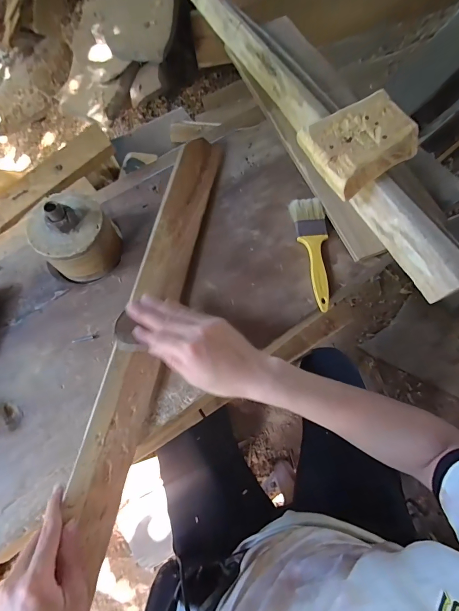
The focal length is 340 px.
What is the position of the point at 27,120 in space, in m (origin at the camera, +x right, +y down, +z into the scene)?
(-0.997, -0.910, 1.649)

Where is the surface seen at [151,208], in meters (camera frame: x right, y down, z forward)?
(-0.123, -0.155, 0.533)

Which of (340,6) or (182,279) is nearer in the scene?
(182,279)

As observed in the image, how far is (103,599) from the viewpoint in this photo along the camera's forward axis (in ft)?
3.22

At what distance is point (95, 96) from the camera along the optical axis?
4.508 ft

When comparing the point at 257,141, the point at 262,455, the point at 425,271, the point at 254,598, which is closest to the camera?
the point at 254,598

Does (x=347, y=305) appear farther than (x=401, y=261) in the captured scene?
Yes

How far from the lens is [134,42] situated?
1376 mm

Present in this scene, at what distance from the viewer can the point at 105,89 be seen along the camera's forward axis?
1.39m

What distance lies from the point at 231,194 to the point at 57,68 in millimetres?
1736

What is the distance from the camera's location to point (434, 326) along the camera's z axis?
114.5cm

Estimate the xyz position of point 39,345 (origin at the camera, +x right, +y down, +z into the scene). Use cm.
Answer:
(-25.9, 5.4, 45.6)

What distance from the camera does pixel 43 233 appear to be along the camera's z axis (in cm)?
43.5

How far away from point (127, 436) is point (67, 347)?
149 millimetres

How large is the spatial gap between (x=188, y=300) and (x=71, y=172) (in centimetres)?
35.9

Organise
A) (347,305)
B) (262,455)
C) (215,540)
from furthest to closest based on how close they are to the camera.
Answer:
(347,305), (262,455), (215,540)

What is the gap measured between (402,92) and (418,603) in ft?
6.45

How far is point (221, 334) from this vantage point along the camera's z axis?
389 mm

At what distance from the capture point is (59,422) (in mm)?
429

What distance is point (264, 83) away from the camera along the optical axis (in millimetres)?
583

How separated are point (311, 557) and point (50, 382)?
0.40 meters

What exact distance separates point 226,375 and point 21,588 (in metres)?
0.27

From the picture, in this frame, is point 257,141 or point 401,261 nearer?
point 401,261
